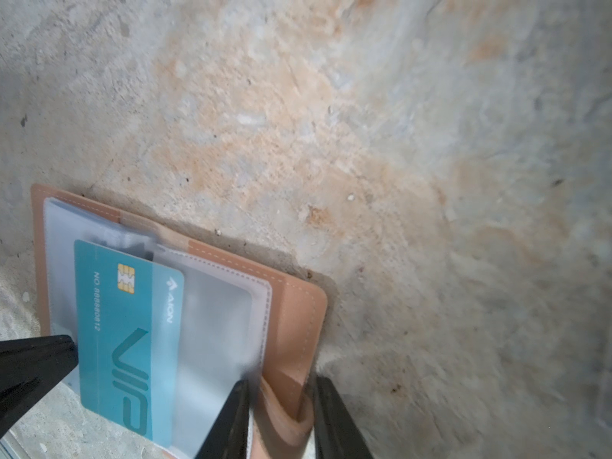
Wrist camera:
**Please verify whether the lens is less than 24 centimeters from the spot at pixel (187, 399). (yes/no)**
Yes.

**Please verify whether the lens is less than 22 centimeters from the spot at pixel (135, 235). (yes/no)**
Yes.

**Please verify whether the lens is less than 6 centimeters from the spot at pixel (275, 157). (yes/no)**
No.

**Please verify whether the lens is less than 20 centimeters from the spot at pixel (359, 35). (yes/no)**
Yes.

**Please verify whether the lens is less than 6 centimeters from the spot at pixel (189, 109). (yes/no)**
No.

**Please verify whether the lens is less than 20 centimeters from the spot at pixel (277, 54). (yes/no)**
Yes.

